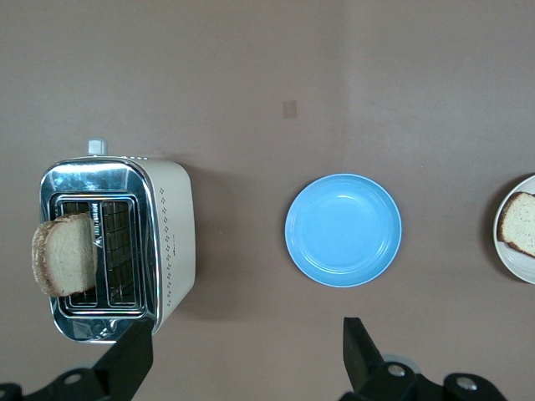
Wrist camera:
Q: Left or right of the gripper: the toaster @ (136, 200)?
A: left
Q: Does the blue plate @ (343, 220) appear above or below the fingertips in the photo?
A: above
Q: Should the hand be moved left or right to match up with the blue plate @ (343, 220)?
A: right
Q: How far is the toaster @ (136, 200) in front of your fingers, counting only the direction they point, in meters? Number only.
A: 0.245
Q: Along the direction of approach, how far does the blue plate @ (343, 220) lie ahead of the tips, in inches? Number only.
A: 15.9
